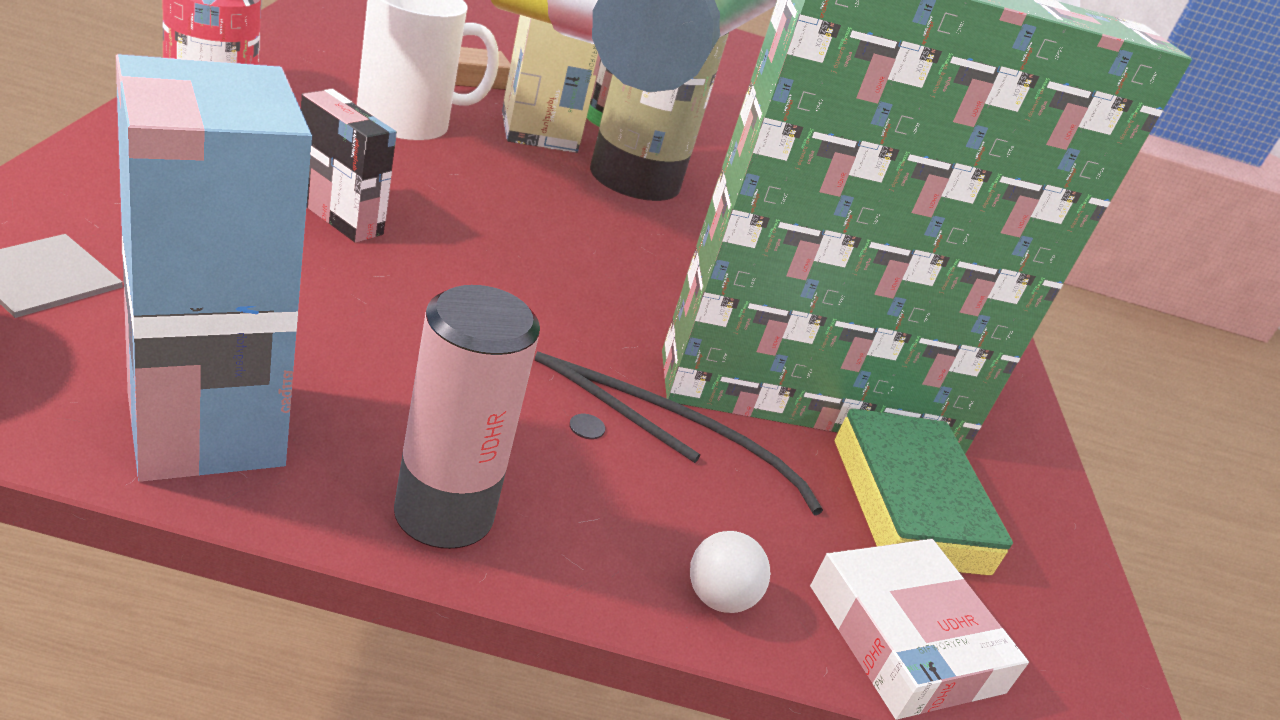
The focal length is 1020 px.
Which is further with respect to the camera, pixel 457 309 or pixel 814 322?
pixel 814 322

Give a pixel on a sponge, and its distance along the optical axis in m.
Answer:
(921, 488), 0.625 m

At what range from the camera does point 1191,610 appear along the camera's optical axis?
1913 mm

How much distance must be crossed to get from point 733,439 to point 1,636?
108.6 centimetres

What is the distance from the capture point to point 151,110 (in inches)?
16.46

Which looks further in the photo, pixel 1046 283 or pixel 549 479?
pixel 1046 283

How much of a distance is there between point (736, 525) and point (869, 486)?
0.310 feet

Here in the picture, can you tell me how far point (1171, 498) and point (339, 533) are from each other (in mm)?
2150

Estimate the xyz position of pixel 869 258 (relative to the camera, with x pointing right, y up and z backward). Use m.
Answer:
(0.140, 0.062, -0.623)

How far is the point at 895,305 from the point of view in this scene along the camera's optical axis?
643 mm

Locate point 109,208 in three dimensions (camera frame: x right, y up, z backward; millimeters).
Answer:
(-364, 104, -698)

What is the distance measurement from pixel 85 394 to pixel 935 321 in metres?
0.50

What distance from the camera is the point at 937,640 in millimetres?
525

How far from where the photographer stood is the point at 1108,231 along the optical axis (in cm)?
290.6

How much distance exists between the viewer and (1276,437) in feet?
8.42

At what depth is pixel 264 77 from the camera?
0.47m

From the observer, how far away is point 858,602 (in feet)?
1.75

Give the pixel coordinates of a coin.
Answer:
[587, 426]

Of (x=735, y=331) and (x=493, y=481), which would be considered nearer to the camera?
(x=493, y=481)
